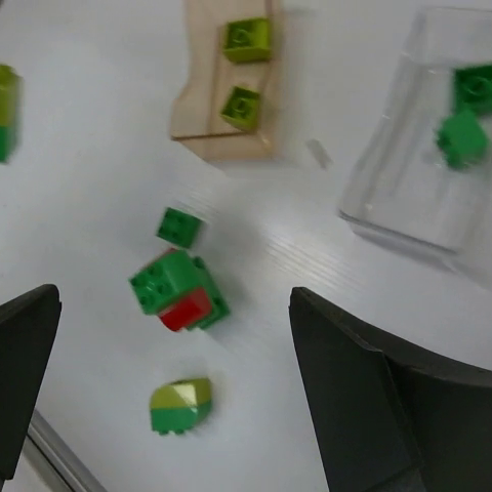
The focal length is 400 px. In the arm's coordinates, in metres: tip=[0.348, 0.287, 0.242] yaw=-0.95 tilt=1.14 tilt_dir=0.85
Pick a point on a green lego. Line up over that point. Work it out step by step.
Green lego: at (246, 38)
Where the gripper would land: (298, 317)
Error right in the image ≈ -0.028 m
Error up in the image ≈ 0.262 m
Image right, in the arm's axes = (cos(yaw), sin(yaw)) = (cos(-0.95), sin(-0.95)) = (0.582, -0.813)
Image up, in the arm's axes = (-sin(yaw), cos(yaw)) = (0.813, 0.582)
Move = error right * image right + error up * image up = -0.028 * (0.582, -0.813) + 0.262 * (0.813, 0.582) = (0.197, 0.175) m
New position = tip + move = (0.348, 0.287) + (0.197, 0.175) = (0.545, 0.462) m
Length of the move = sqrt(0.197^2 + 0.175^2) = 0.264 m
Lined up before the move (within 0.02 m)? 0.264 >= 0.02, so no
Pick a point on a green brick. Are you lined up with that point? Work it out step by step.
Green brick: at (239, 112)
Where the gripper would land: (298, 317)
Error right in the image ≈ -0.038 m
Error up in the image ≈ 0.189 m
Image right, in the arm's axes = (cos(yaw), sin(yaw)) = (cos(-0.95), sin(-0.95)) = (0.582, -0.813)
Image up, in the arm's axes = (-sin(yaw), cos(yaw)) = (0.813, 0.582)
Move = error right * image right + error up * image up = -0.038 * (0.582, -0.813) + 0.189 * (0.813, 0.582) = (0.132, 0.141) m
New position = tip + move = (0.348, 0.287) + (0.132, 0.141) = (0.480, 0.428) m
Length of the move = sqrt(0.132^2 + 0.141^2) = 0.193 m
Lined up (within 0.02 m)? 0.193 >= 0.02, so no
